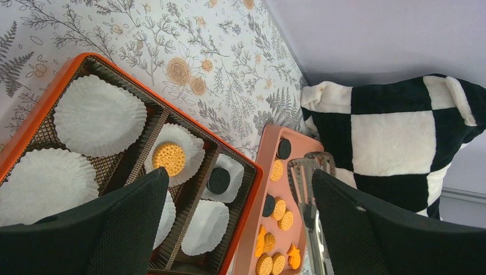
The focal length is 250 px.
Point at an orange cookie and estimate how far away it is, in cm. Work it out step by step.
Location: (279, 210)
Endpoints: (276, 219), (282, 199)
Span in the image = √((282 - 276)² + (219 - 199)²) = 21 px
Real span ≈ 4.6 cm
Distance from the camera = focal length × real span / span in the image = 250 × 4.6 / 21 = 54.8 cm
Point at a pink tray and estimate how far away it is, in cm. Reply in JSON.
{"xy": [304, 144], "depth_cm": 61.3}
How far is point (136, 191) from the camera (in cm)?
10.4
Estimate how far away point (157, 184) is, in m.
0.128
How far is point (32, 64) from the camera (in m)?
0.245
